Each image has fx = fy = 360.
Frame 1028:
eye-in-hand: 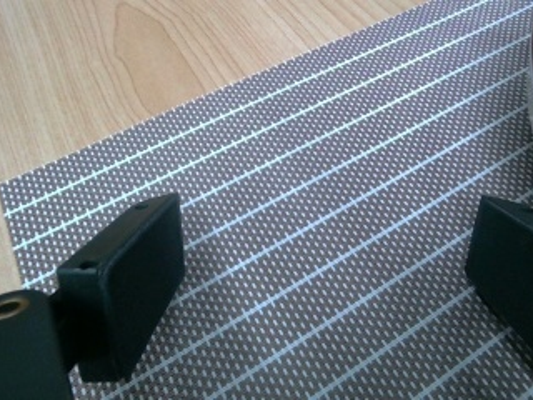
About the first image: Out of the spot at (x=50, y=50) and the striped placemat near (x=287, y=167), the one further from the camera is the spot at (x=50, y=50).
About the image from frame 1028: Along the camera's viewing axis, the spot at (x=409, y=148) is 11.8 cm out.
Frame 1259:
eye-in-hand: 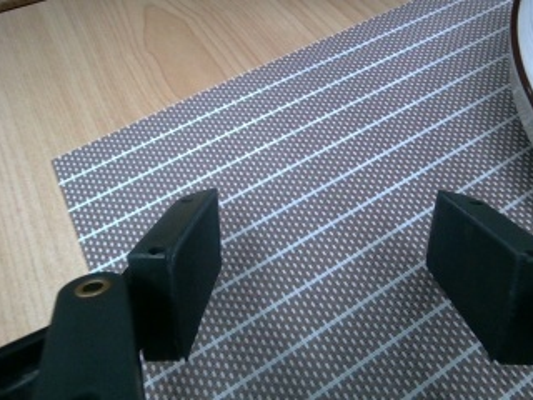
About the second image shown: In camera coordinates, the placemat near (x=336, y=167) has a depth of 12.7 cm.
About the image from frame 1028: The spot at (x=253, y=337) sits 9.4 cm from the camera.
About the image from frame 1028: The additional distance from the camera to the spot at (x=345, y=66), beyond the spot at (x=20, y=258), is 2.8 cm.
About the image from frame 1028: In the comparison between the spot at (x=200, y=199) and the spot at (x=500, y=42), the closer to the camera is the spot at (x=200, y=199).
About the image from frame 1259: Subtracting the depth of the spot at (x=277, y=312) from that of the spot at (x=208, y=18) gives 6.8 cm.
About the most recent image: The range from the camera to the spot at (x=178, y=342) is 6.9 cm.
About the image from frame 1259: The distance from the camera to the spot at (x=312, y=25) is 16.5 cm.
